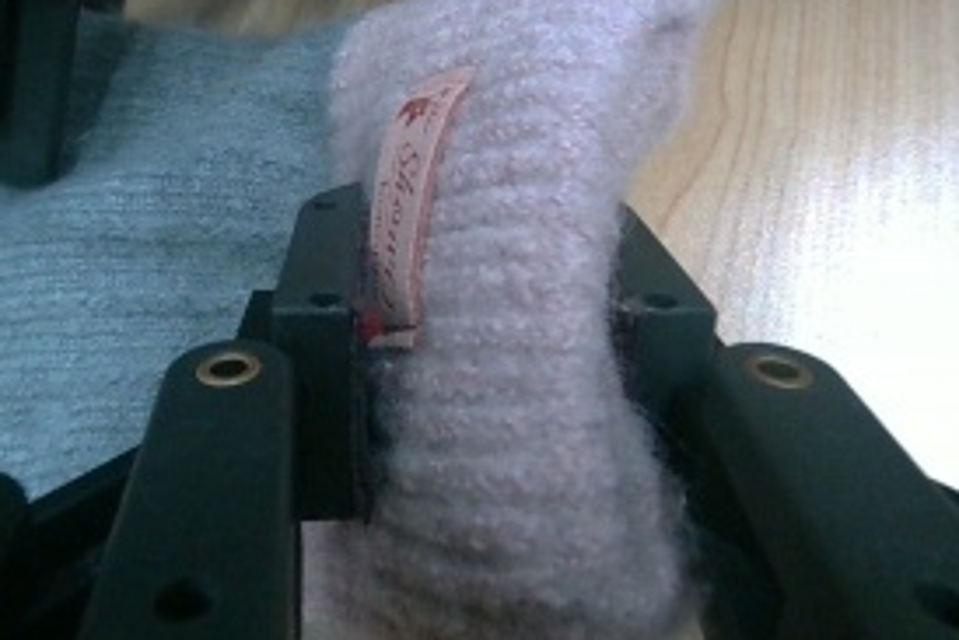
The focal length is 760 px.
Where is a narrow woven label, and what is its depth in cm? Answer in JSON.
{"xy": [411, 148], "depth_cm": 9.2}
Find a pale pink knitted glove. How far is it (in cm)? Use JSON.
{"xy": [516, 550], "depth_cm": 7.3}
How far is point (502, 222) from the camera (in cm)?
8.1
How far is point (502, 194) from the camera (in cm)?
8.2
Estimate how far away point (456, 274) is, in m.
0.08
